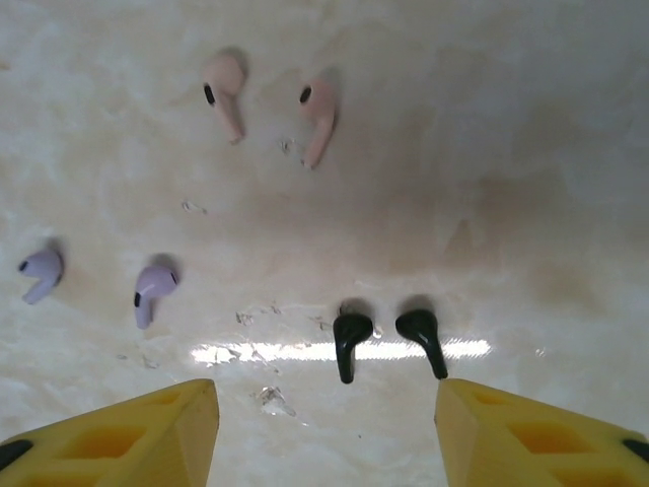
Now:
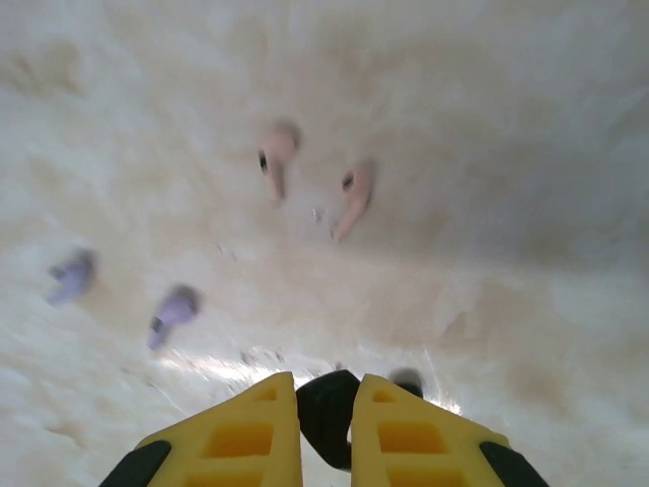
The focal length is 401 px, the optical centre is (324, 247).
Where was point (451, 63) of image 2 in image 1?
out of view
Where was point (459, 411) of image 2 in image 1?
[482, 332]
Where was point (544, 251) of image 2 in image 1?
[544, 130]
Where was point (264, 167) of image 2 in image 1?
[212, 102]
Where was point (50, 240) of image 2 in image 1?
[13, 236]
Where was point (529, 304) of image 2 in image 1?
[538, 196]
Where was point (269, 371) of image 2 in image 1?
[267, 328]
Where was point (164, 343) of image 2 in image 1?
[153, 319]
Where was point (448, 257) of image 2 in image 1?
[437, 161]
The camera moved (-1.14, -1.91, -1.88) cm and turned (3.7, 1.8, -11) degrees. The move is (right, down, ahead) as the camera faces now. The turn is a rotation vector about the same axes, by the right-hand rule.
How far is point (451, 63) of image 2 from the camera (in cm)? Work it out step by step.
In image 1: out of view, so can't triangulate
Depth by eye ≈ 16.8 cm
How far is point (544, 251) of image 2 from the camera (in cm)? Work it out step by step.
In image 1: (544, 130)
Lens distortion: small
Corrected for the turn = (544, 130) rotated by (-3.7, -1.8, 11) degrees = (540, 200)
Parallax in y = 200 − 251 = -51 px
Pixels from centre = 200 − 247 = -47 px
Depth = (focal length × move down − pixels from centre × move ahead) / parallax = (401 × (-1.91) − (-47) × (-1.88)) / (-51) = (-765.91 − 88.36) / (-51) = -854.27 / (-51) = 16.8 cm
